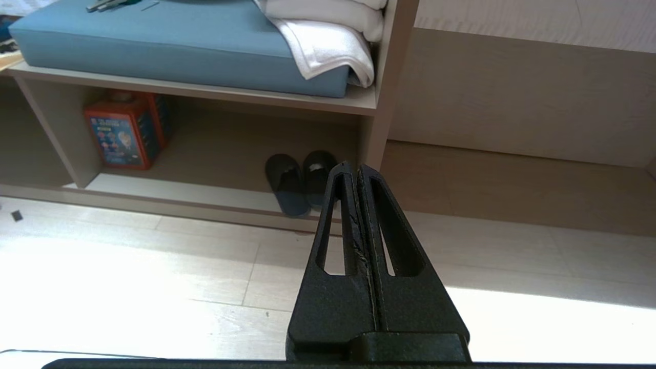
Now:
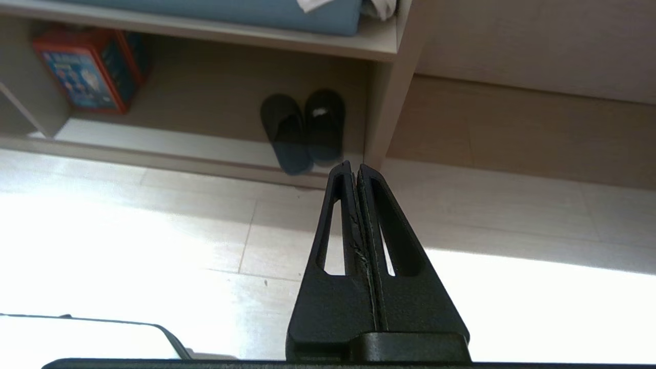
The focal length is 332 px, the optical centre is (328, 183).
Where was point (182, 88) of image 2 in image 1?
[198, 150]
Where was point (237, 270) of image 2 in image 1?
[240, 303]
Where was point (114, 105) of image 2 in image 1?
[140, 161]
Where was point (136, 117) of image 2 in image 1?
[157, 172]
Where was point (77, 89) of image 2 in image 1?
[112, 148]
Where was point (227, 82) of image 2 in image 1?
[236, 145]
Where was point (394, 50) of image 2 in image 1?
[374, 107]
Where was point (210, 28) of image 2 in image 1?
[234, 93]
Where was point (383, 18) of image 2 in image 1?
[365, 86]
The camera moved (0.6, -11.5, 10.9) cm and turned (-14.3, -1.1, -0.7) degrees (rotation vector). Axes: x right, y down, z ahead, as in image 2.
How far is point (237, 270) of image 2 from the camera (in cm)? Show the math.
In image 1: (240, 303)
Lens distortion: small
Corrected for the turn = (240, 303) rotated by (14.3, 1.1, 0.7) degrees = (251, 214)
Disparity in y = 214 - 270 = -56 px
Pixels from centre = 214 - 183 = 31 px
Depth = (focal length · move down - pixels from centre · move ahead) / disparity = (332 · (-11.5) - 31 · 10.9) / (-56) = (-3818 - 337.9) / (-56) = -4155.9 / (-56) = 74.2 cm
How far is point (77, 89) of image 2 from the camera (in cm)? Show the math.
In image 1: (112, 148)
Lens distortion: small
Corrected for the turn = (112, 148) rotated by (14.3, 1.1, 0.7) degrees = (109, 58)
Disparity in x = 109 - 77 = 32 px
Pixels from centre = 109 - 328 = -219 px
Depth = (focal length · move right - pixels from centre · move ahead) / disparity = (332 · 0.6 - (-219) · 10.9) / 32 = (199.2 - (-2387.1)) / 32 = 2586.3 / 32 = 80.8 cm
